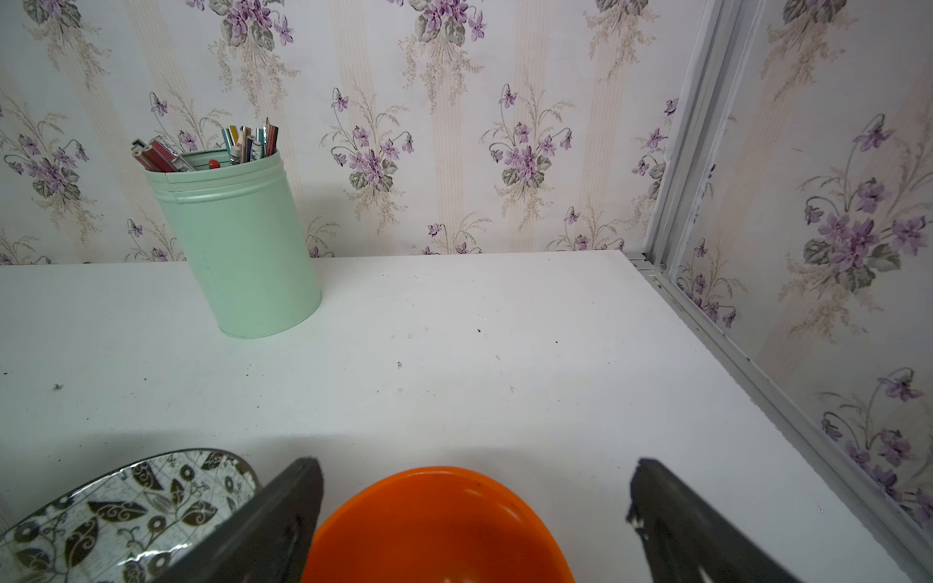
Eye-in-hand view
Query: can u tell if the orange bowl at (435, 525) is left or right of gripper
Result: left
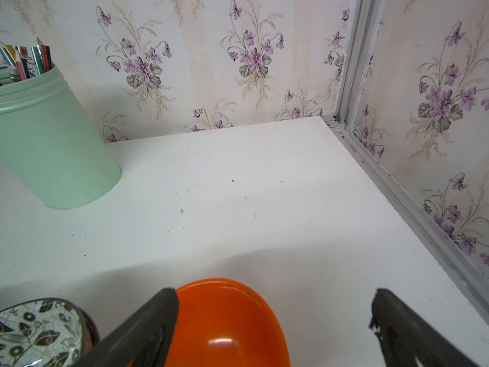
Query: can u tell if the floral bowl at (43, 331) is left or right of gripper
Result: left
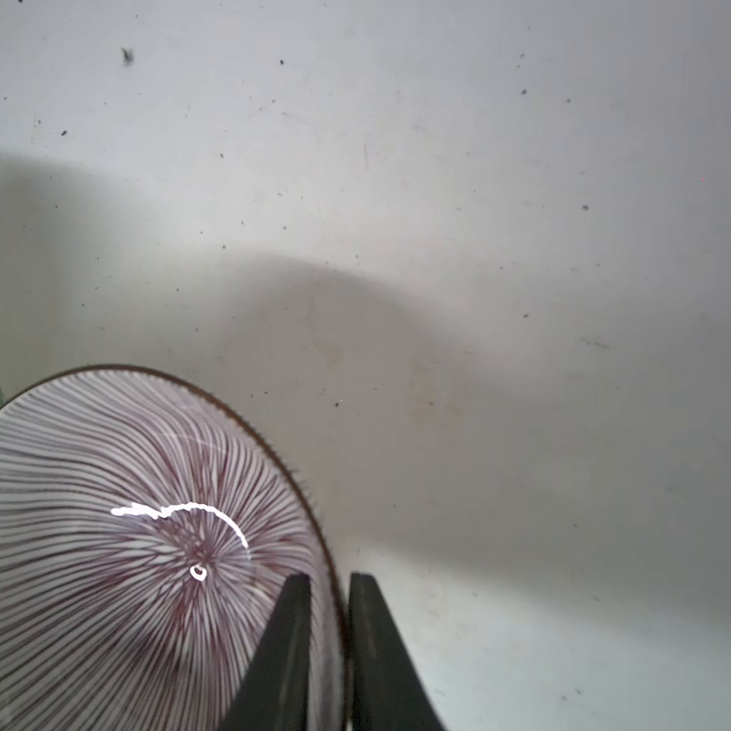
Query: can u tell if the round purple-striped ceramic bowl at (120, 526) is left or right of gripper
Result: left
